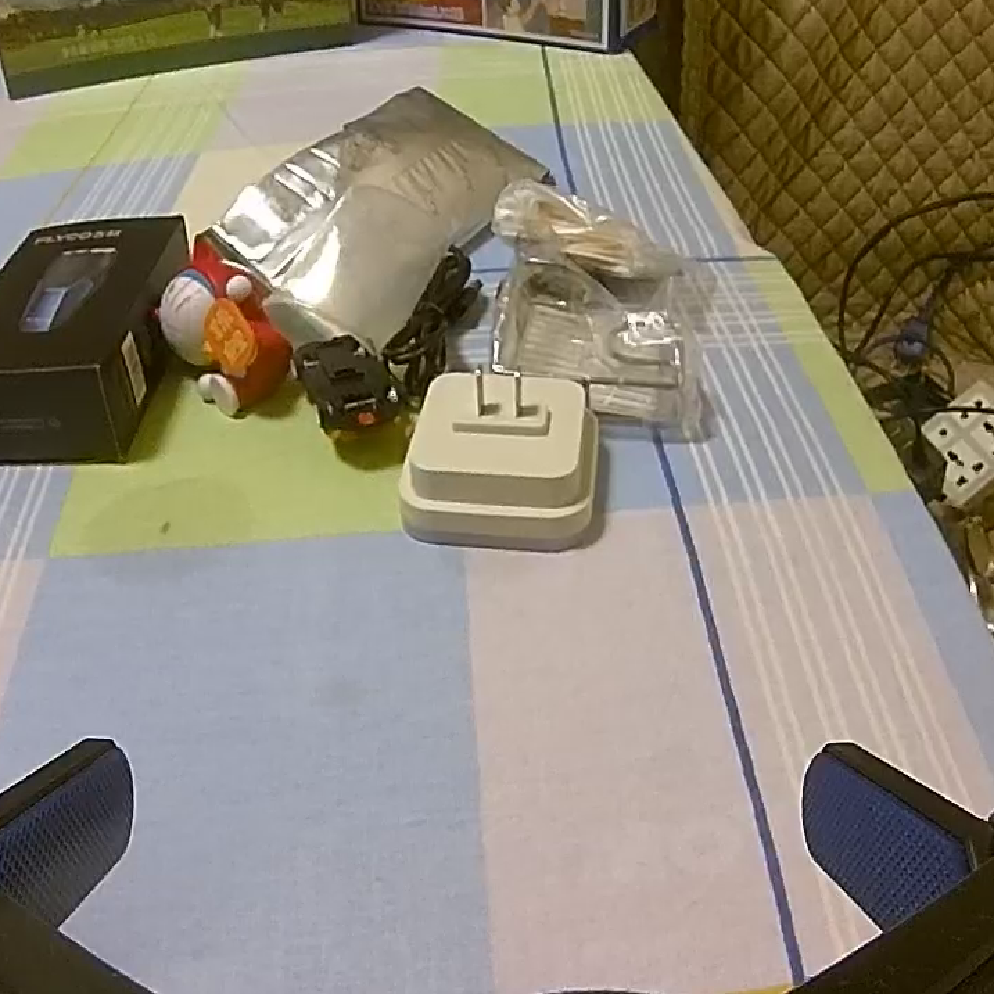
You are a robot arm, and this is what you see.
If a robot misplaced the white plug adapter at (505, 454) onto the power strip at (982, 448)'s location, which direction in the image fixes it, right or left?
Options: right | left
left
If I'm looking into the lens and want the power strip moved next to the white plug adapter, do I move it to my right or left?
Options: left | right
right
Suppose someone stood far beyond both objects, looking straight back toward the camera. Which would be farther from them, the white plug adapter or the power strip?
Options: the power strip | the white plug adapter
the white plug adapter
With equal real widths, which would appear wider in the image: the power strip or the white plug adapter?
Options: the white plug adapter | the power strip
the white plug adapter
